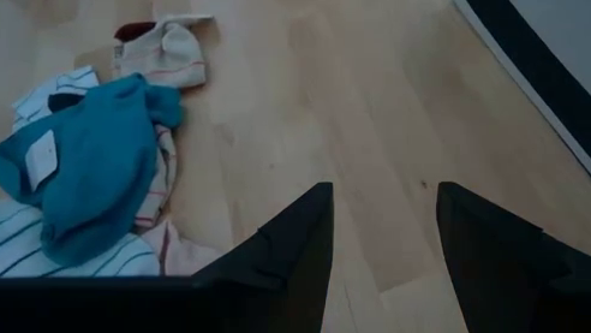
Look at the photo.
end effector to the pink garment @ x=185, y=256 axial: 131 mm
fingertip aim correction toward the pink garment @ x=185, y=256: Left 127 mm, down 123 mm
claw tip to the teal garment @ x=89, y=196 distance: 243 mm
